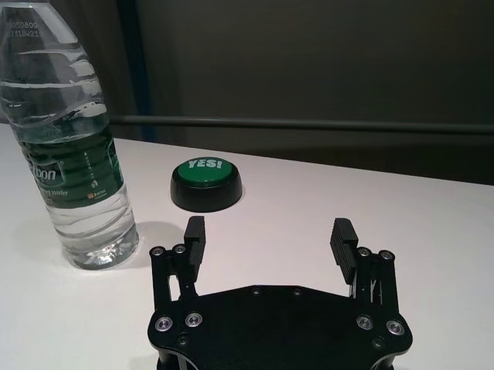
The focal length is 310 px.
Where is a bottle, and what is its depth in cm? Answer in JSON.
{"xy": [54, 108], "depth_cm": 20.4}
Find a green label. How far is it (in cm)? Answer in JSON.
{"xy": [76, 173], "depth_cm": 22.6}
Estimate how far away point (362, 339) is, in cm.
9.6
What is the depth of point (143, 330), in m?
0.224
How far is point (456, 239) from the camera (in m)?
0.313
